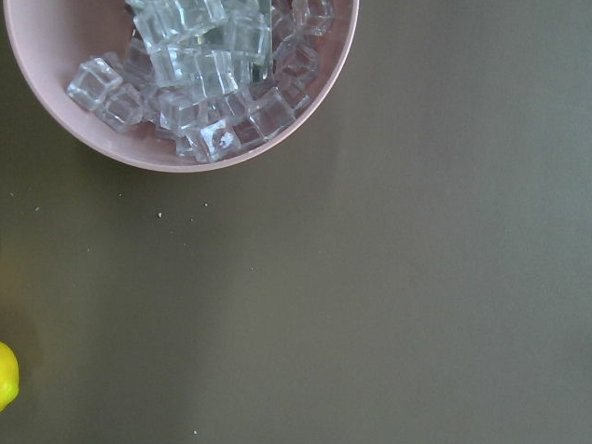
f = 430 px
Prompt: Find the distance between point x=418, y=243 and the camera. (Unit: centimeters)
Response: The depth is 33.3 cm.

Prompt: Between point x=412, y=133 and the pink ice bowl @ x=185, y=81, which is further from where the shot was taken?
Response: Probably point x=412, y=133.

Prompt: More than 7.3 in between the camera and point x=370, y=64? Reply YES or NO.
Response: YES

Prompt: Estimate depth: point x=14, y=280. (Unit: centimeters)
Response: Maybe 34.5 cm.

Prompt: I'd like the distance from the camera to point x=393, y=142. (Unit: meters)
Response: Looks like 0.330 m.

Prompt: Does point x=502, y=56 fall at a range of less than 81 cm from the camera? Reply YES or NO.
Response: YES

